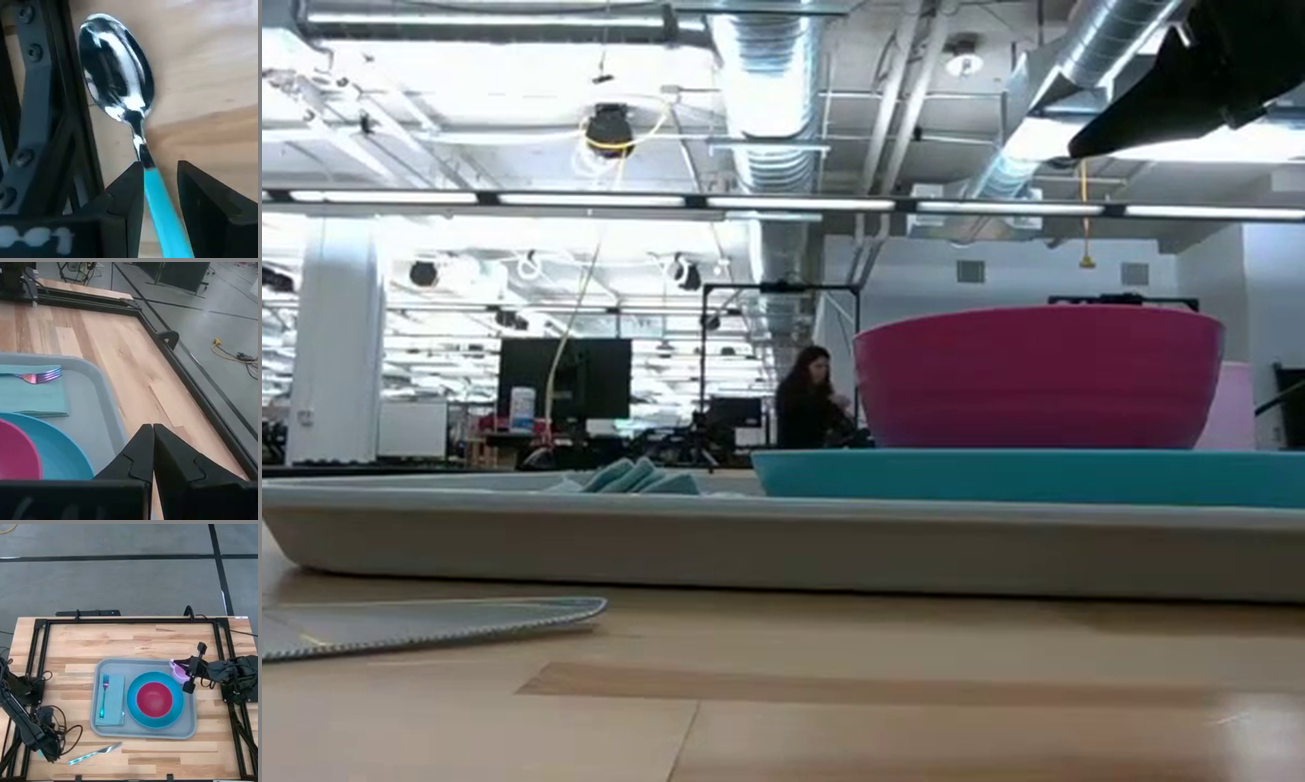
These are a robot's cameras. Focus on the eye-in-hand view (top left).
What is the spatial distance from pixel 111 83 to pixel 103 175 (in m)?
0.064

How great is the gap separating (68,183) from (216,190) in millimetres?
92

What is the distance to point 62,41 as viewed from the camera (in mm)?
144

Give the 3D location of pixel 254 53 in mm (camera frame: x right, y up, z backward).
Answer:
(64, 38, -114)

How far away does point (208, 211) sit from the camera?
68 mm

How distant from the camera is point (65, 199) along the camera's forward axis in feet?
0.437

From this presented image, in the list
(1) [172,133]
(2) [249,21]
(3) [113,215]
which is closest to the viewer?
(3) [113,215]

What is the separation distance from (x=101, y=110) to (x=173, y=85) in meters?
0.051

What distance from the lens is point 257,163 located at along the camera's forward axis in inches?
4.81

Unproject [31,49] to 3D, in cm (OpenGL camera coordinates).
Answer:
(-5.8, 4.7, -14.0)

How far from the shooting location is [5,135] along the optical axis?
0.179 meters

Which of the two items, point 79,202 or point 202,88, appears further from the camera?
point 79,202

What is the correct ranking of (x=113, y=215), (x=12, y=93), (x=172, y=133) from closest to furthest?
(x=113, y=215) < (x=172, y=133) < (x=12, y=93)

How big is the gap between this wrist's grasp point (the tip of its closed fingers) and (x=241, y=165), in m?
0.050

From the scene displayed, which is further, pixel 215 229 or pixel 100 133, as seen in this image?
pixel 100 133

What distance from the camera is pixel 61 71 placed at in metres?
0.141

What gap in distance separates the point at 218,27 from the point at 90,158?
0.362 feet

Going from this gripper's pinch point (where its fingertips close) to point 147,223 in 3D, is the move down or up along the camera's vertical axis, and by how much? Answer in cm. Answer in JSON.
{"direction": "down", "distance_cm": 4.3}

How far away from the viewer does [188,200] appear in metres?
0.085

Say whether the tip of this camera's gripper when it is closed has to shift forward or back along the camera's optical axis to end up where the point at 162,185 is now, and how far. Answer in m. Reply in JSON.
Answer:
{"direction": "forward", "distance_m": 0.031}

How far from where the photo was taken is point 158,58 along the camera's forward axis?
13.4cm

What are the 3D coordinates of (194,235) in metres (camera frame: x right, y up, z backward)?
(0.023, -0.038, -0.080)

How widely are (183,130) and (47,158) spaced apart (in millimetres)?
77

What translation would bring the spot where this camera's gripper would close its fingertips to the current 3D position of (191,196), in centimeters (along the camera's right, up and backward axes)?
(0.6, -0.4, 2.7)

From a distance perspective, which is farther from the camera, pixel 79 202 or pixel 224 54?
pixel 79 202

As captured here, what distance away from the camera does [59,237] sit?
0.118ft

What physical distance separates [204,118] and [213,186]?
6.0cm
